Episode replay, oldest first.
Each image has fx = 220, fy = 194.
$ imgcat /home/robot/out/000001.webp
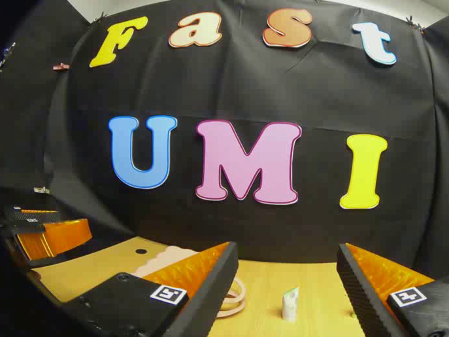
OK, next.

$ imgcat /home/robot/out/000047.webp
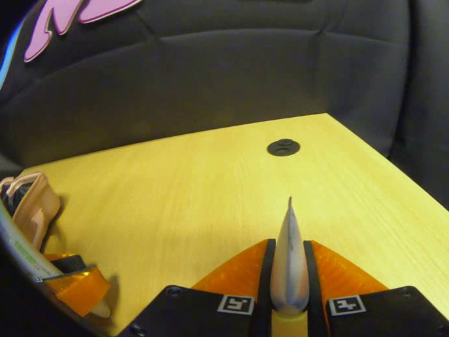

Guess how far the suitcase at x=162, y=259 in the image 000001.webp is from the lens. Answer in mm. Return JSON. {"estimate_mm": 575}
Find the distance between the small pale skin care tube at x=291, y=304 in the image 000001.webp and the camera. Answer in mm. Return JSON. {"estimate_mm": 374}
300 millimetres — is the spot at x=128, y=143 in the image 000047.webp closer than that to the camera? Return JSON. {"estimate": false}
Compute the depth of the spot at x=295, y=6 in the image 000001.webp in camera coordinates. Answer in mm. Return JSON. {"estimate_mm": 675}
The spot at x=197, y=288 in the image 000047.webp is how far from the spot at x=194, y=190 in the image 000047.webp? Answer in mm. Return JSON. {"estimate_mm": 202}
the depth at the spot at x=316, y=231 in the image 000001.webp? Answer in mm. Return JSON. {"estimate_mm": 693}
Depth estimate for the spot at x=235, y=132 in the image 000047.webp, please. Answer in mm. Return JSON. {"estimate_mm": 432}
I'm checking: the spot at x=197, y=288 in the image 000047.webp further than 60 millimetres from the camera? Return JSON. {"estimate": true}
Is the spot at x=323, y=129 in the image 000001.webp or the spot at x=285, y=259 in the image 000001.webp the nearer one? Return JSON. {"estimate": "spot at x=323, y=129 in the image 000001.webp"}
